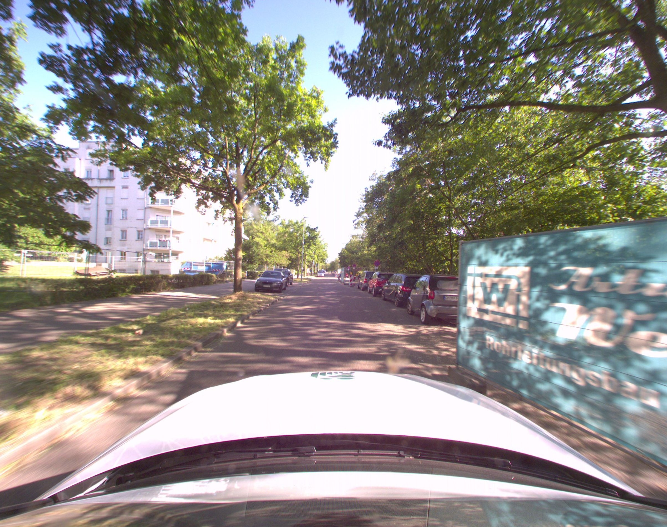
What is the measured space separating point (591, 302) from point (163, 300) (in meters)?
13.1

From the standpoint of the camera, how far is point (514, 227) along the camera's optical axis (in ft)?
30.9

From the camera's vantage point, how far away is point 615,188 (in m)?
10.2

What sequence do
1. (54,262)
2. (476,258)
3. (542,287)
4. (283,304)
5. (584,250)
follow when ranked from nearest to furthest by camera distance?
(584,250)
(542,287)
(476,258)
(283,304)
(54,262)

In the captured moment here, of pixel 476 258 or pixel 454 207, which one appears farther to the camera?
pixel 454 207

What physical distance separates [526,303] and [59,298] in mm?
12988

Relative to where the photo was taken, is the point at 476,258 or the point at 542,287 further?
the point at 476,258

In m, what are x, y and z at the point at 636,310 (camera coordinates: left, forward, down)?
(-2.40, 2.17, 0.37)

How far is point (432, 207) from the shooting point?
20064 mm

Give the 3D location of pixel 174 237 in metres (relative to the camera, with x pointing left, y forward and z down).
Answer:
(22.31, 37.65, -3.57)

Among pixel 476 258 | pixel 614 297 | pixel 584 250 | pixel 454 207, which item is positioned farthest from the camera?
pixel 454 207

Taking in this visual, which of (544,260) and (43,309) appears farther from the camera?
(43,309)

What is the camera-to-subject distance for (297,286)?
24.7m

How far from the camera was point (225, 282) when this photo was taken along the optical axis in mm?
24930

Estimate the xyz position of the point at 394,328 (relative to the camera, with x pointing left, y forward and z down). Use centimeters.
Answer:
(-164, 733, 176)

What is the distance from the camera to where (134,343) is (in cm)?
509

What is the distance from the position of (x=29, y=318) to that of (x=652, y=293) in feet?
37.1

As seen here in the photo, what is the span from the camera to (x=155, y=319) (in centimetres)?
716

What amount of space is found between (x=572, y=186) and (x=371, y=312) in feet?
32.6

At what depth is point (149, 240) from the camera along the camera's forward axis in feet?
116

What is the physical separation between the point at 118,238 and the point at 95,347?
39564 mm

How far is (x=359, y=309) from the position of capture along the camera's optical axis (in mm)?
10544

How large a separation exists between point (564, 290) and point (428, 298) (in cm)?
556
